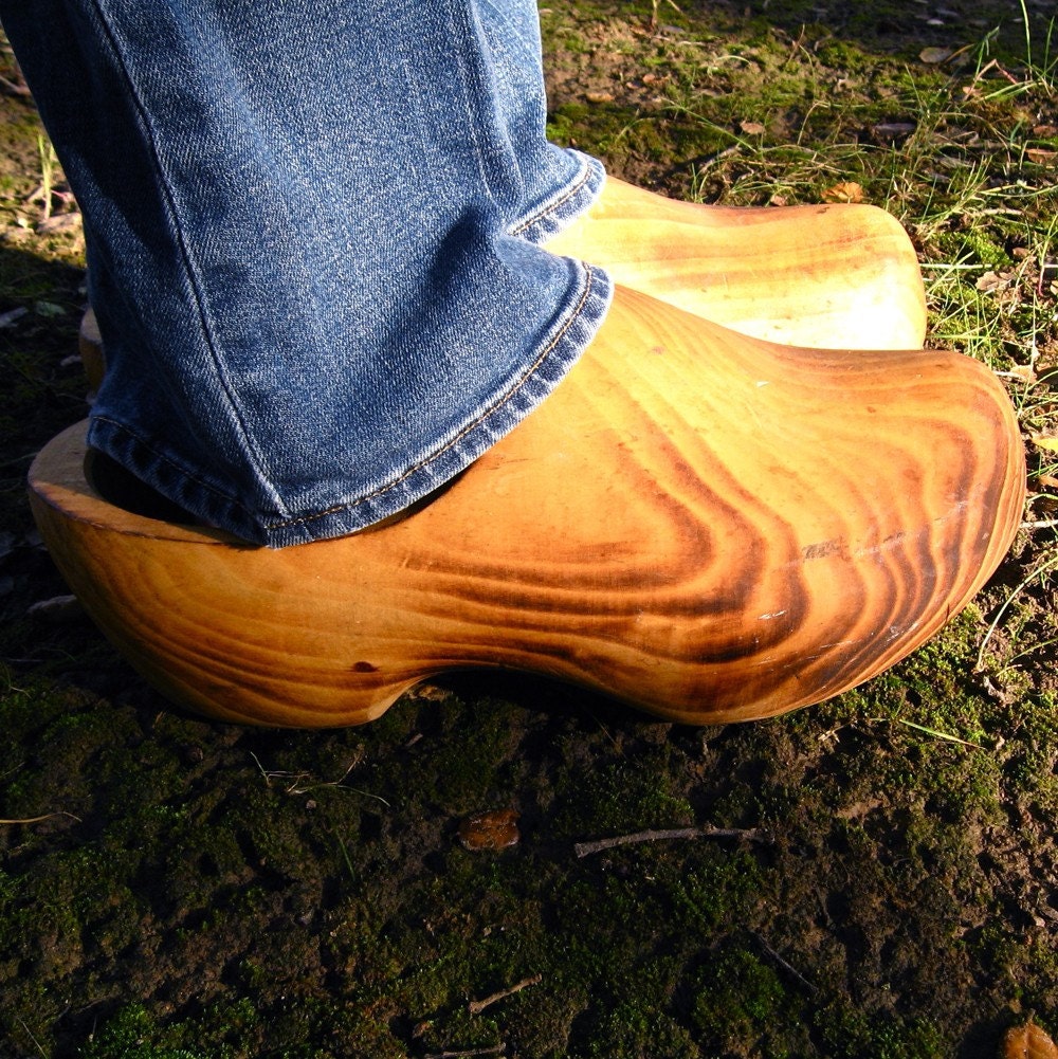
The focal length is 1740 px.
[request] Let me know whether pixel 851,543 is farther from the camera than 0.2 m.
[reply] Yes.
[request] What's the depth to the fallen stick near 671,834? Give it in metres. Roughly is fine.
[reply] In camera coordinates, the fallen stick near 671,834 has a depth of 0.55 m.
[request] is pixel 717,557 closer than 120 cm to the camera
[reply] Yes.
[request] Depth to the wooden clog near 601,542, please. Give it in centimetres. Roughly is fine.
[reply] The wooden clog near 601,542 has a depth from the camera of 52 cm.
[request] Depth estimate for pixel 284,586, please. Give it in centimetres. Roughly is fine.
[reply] The camera sees pixel 284,586 at a depth of 53 cm.
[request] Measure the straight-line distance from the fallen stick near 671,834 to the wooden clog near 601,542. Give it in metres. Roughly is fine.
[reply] The actual distance between the fallen stick near 671,834 and the wooden clog near 601,542 is close to 0.10 m.
